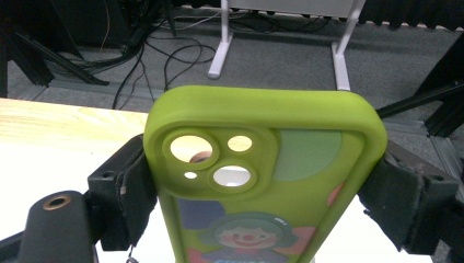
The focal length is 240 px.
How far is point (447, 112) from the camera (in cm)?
107.1
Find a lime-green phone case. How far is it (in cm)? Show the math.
Location: (263, 156)
Edge pixels: (152, 174), (368, 174)
Span in pixels = 368 - 152 = 216 px
True span ~ 7.2 cm
Depth = focal length * true span / span in pixels = 240 * 7.2 / 216 = 8.0 cm
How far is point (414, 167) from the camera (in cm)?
6.8
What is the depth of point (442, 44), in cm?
165.0
